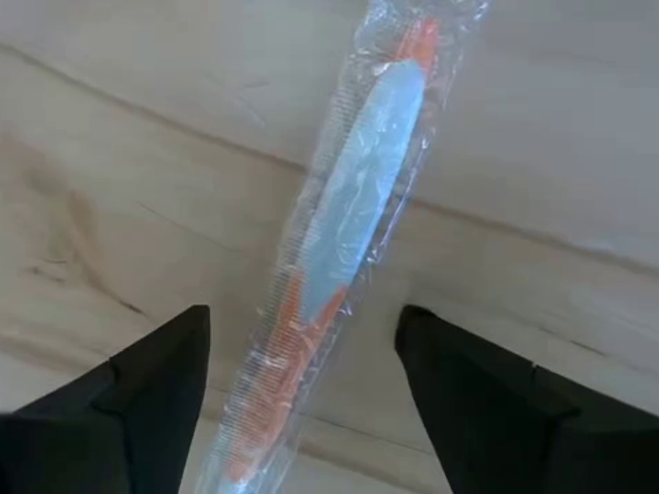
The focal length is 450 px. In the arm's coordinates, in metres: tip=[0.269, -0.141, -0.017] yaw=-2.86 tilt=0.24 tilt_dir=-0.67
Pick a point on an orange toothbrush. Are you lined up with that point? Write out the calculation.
Orange toothbrush: pixel (354, 221)
Spot straight below the gripper: (308, 323)
Gap right in the picture ≈ 0.009 m
Gap up in the picture ≈ 0.025 m
Picture right, in the arm's axes = (cos(yaw), sin(yaw)) = (cos(-2.86), sin(-2.86)) = (-0.961, -0.278)
Picture up, in the arm's axes = (-sin(yaw), cos(yaw)) = (0.278, -0.961)
Move = gap right × picture right + gap up × picture up = 0.009 × (-0.961, -0.278) + 0.025 × (0.278, -0.961) = (-0.002, -0.027) m
Target = tip + move = (0.269, -0.141) + (-0.002, -0.027) = (0.267, -0.168) m
Distance to move = √((-0.002)² + (-0.027)²) = 0.027 m
Lined up (within 0.02 m)? 0.027 ≥ 0.02, so no
